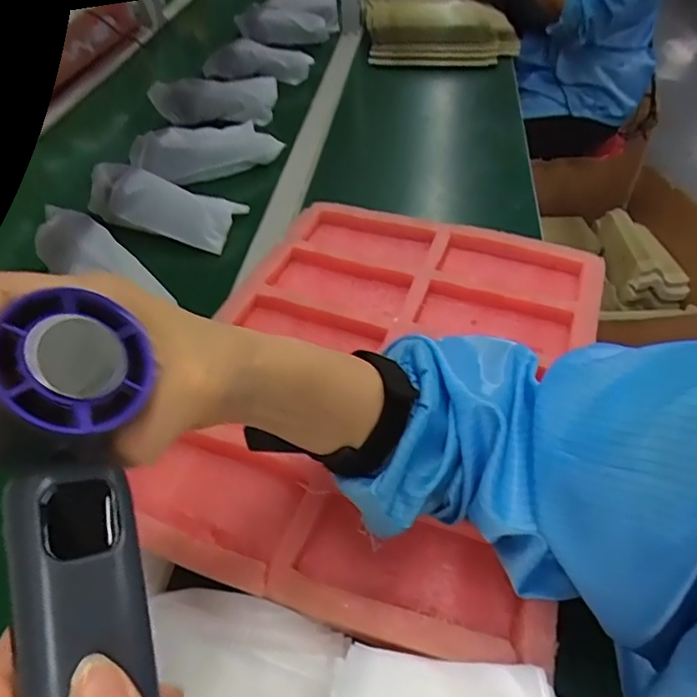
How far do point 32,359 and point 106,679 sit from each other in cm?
9.8

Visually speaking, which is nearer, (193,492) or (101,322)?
(101,322)

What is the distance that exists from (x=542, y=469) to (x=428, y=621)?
4.71 inches

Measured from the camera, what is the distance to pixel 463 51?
1.034 m

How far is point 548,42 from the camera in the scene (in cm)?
115.2

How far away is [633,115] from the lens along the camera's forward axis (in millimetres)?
1350

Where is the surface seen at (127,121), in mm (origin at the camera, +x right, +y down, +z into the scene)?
(-412, -423, 1053)

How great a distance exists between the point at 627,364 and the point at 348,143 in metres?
0.897

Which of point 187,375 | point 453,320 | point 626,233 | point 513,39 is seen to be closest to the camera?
point 187,375

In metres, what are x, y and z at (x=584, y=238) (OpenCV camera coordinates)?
(0.551, -0.257, 1.325)

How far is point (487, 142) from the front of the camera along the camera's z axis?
36.63 inches

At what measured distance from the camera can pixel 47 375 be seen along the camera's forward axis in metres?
0.180

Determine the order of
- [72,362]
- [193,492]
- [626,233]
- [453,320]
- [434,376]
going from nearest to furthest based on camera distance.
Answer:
[72,362] → [434,376] → [193,492] → [453,320] → [626,233]

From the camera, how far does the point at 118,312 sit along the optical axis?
8.04 inches

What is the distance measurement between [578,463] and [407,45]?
95.2 centimetres

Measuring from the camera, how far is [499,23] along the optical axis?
0.993m

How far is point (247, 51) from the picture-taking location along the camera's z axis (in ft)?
3.125

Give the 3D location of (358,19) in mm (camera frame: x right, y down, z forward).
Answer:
(18, -606, 1043)

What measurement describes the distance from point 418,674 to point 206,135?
0.666 m

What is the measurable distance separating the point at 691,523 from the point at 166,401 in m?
0.217

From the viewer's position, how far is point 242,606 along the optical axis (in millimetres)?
375

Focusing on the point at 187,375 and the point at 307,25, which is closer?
the point at 187,375

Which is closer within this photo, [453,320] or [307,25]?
[453,320]
